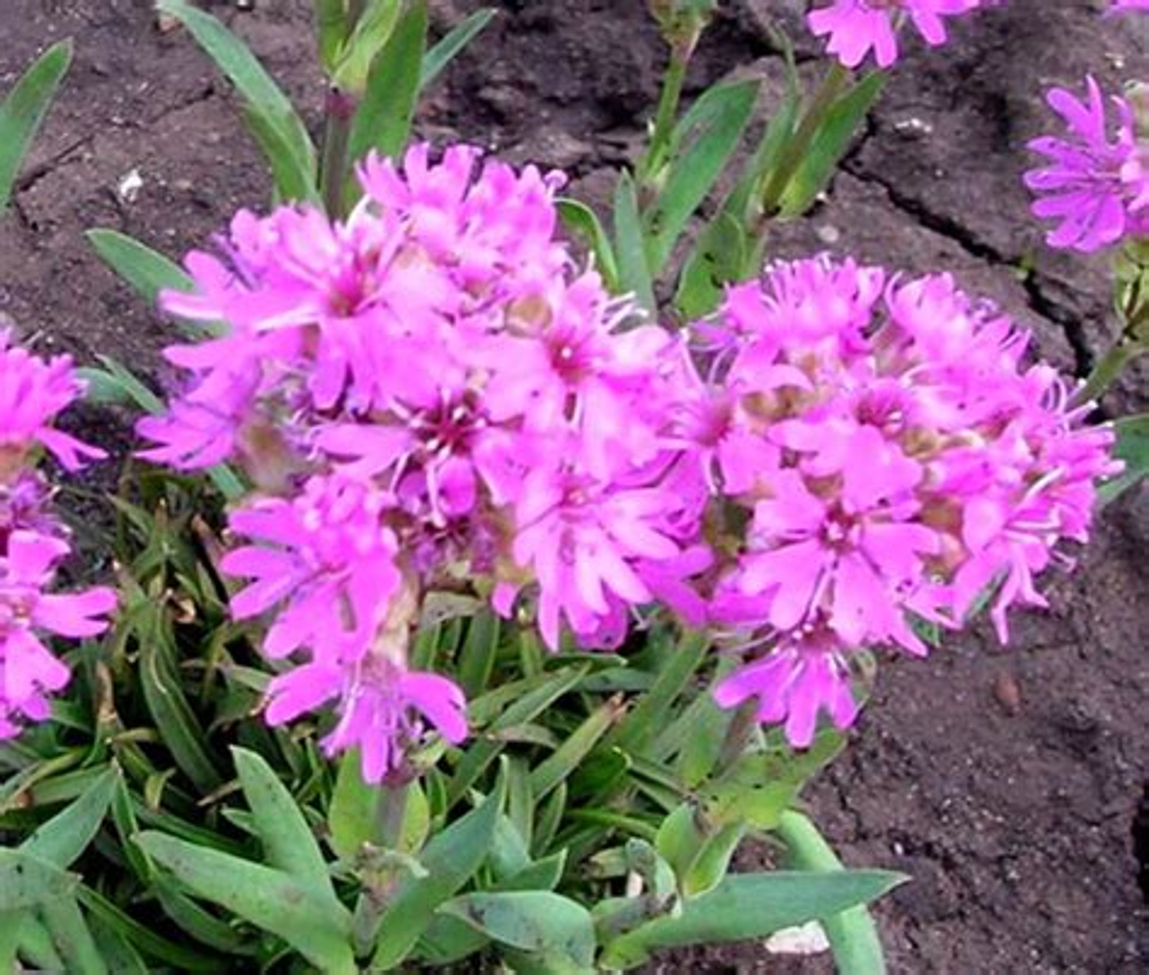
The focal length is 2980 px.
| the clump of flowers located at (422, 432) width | 4.5 centimetres. |
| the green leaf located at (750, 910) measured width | 0.6 centimetres. |
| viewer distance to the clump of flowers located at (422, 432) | 22.3 centimetres. |
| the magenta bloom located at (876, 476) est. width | 3.9 centimetres. |
